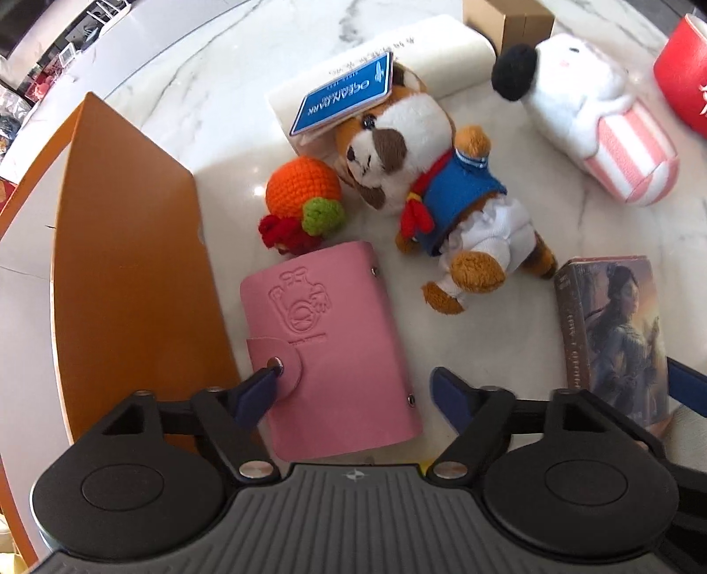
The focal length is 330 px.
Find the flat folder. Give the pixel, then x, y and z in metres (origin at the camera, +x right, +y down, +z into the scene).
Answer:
(128, 283), at (-0.117, -0.007, 0.144)

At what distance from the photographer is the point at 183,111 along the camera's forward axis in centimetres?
28.2

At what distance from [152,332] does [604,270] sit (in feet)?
0.785

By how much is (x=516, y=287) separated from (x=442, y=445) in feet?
0.336

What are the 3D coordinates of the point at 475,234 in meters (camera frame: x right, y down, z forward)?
(0.050, -0.025, 0.128)

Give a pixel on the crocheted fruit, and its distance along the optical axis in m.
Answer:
(303, 201), 0.179 m

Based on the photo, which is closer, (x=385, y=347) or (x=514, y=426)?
(x=514, y=426)

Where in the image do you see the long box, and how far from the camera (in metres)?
[449, 55], 0.190 metres

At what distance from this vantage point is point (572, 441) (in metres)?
0.059

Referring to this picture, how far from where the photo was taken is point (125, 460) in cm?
5.2

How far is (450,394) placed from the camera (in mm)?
116

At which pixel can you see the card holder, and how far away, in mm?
(329, 349), 171 mm

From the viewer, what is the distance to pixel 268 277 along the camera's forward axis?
0.185 m

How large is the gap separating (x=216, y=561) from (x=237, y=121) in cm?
30.8

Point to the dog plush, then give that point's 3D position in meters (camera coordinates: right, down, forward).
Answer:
(435, 212), at (0.036, -0.037, 0.139)

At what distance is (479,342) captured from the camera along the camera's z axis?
17.9cm

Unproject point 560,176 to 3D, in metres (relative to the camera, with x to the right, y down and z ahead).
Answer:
(0.142, -0.082, 0.183)

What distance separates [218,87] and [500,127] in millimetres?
278

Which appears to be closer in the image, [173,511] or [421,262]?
[173,511]

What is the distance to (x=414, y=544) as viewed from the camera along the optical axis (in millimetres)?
40

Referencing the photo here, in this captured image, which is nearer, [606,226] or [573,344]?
[573,344]

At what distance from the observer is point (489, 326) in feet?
0.588
